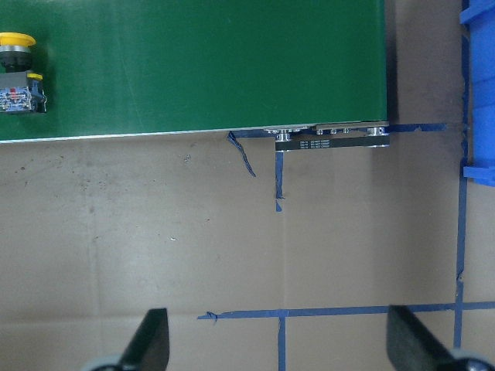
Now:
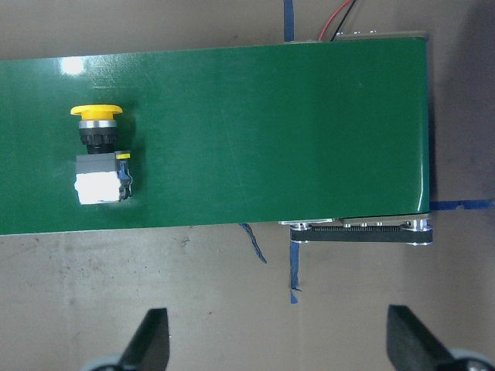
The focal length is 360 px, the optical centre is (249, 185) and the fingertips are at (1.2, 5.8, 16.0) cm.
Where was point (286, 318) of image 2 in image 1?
[272, 224]
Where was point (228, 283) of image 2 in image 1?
[223, 194]
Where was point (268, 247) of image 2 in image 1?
[257, 163]
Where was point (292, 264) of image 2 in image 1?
[277, 178]
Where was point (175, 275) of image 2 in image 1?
[178, 187]
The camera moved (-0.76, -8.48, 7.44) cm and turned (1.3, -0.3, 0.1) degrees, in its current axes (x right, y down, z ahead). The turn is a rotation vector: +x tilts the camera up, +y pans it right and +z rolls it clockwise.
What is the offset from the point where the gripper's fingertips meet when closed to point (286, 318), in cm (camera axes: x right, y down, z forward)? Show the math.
Same point in image 1: (272, 224)
Lens distortion: small
Corrected for the turn = (272, 224) rotated by (-1.3, 0.3, -0.1) degrees = (274, 232)
Shift in y = 232 − 318 = -86 px
Pixels from centre = 232 − 185 = 47 px
Depth = (focal length × move down − pixels from centre × move ahead) / shift = (360 × (-8.48) − 47 × 7.44) / (-86) = (-3052.8 − 349.68) / (-86) = -3402.48 / (-86) = 39.6 cm
Right of the camera = (x − centre x) × depth / focal length = (286 − 249) × 39.6 / 360 = 4.1 cm
Down from the camera = (y − centre y) × depth / focal length = (318 − 185) × 39.6 / 360 = 14.6 cm
Offset = (right, down, depth) − fingertips = (4.1, 14.6, 39.6) − (1.2, 5.8, 16.0) = (2.9, 8.8, 23.6) cm
Is that point where the fingertips would close? no
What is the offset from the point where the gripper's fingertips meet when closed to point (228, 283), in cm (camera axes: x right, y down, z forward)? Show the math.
Same point in image 1: (223, 194)
Lens distortion: small
Corrected for the turn = (223, 194) rotated by (-1.3, 0.3, -0.1) degrees = (225, 202)
Shift in y = 202 − 283 = -81 px
Pixels from centre = 202 − 185 = 17 px
Depth = (focal length × move down − pixels from centre × move ahead) / shift = (360 × (-8.48) − 17 × 7.44) / (-81) = (-3052.8 − 126.48) / (-81) = -3179.28 / (-81) = 39.3 cm
Right of the camera = (x − centre x) × depth / focal length = (228 − 249) × 39.3 / 360 = -2.3 cm
Down from the camera = (y − centre y) × depth / focal length = (283 − 185) × 39.3 / 360 = 10.7 cm
Offset = (right, down, depth) − fingertips = (-2.3, 10.7, 39.3) − (1.2, 5.8, 16.0) = (-3.5, 4.9, 23.3) cm
Is that point where the fingertips would close? no
